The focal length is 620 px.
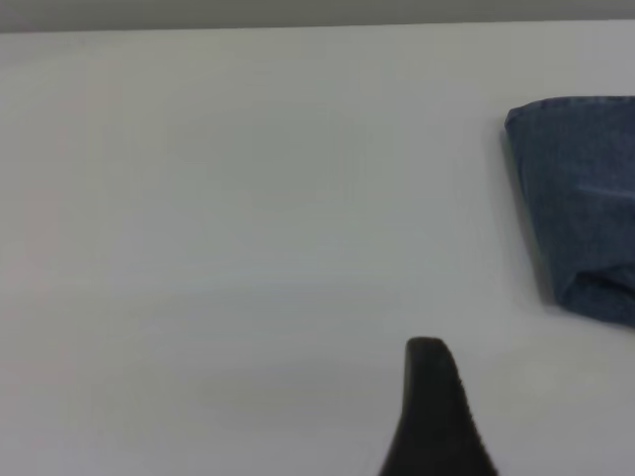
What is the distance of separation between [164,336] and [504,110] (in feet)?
1.326

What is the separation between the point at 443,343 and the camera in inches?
18.84

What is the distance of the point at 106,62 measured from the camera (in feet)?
2.199

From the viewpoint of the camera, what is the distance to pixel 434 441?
0.088 m

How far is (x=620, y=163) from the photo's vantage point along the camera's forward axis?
0.570 meters

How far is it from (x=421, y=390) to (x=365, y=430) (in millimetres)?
355

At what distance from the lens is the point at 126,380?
1.497 ft

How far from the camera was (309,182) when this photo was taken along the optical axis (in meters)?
0.574

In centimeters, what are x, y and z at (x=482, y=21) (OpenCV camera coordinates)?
(20.5, -26.9, 78.0)

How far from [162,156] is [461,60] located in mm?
340

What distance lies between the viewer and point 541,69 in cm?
67.8

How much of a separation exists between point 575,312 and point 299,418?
0.769 ft

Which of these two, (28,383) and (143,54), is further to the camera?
(143,54)

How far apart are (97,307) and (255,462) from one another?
0.177m

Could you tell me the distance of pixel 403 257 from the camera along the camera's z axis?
526 millimetres

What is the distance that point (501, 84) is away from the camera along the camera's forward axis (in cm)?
66.3

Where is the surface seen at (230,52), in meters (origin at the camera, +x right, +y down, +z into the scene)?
(-0.095, -0.204, 0.686)

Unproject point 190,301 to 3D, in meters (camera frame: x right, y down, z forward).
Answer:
(-0.101, 0.051, 0.496)

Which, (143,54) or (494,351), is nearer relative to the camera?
(494,351)

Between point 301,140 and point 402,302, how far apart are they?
0.201m
